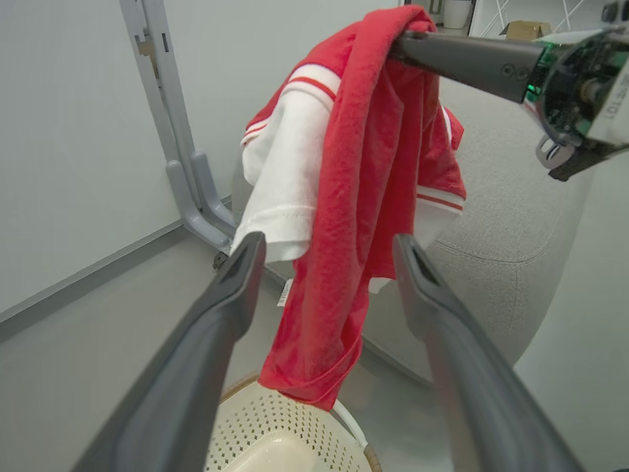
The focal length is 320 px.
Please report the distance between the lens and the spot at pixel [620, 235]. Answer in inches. Depth: 37 inches.
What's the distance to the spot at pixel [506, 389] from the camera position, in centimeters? Maybe 6 centimeters.
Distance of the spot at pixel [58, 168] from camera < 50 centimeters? no
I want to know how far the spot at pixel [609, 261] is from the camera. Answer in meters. Somewhere near 0.85 meters.
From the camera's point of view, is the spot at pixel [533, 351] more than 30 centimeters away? yes
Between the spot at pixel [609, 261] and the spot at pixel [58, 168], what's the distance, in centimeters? 136 centimeters
